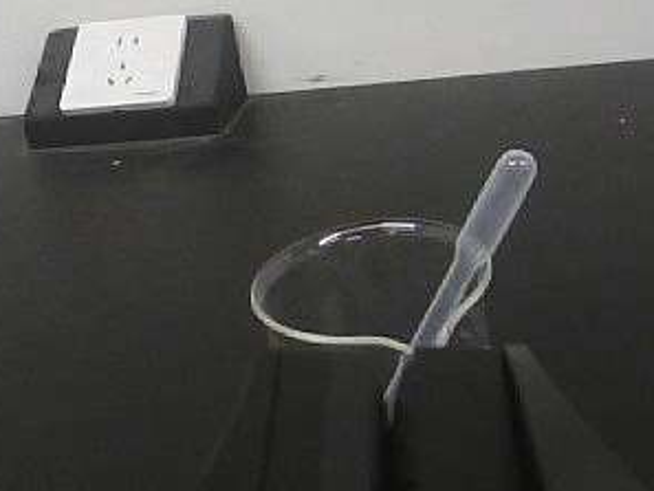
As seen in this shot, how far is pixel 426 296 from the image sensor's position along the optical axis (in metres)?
0.373

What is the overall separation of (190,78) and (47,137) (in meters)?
0.112

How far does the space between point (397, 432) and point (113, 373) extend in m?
0.413

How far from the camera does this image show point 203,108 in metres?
0.777

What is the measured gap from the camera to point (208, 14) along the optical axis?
2.733 ft

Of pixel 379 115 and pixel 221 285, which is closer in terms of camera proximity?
pixel 221 285

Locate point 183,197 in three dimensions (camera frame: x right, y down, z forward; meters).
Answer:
(-0.089, -0.031, 0.682)

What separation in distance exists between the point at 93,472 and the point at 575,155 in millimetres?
349

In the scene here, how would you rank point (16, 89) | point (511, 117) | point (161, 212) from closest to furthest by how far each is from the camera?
point (161, 212) < point (511, 117) < point (16, 89)

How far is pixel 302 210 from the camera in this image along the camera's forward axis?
25.04 inches

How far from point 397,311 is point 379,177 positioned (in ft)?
0.961

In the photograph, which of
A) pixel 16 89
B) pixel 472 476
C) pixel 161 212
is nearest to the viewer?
pixel 472 476

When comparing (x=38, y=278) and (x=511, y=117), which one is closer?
(x=38, y=278)

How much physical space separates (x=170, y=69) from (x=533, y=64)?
0.272 m

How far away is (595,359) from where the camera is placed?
0.448 m

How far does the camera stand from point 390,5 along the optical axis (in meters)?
0.808

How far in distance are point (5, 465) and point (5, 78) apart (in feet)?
1.647

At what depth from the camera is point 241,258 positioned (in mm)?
588

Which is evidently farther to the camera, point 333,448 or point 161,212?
point 161,212

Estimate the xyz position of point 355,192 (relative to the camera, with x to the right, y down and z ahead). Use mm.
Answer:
(17, -32, 648)

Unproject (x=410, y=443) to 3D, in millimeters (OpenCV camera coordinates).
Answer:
(8, 18, 101)

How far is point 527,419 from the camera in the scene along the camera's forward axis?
101mm

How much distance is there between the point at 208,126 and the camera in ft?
2.561
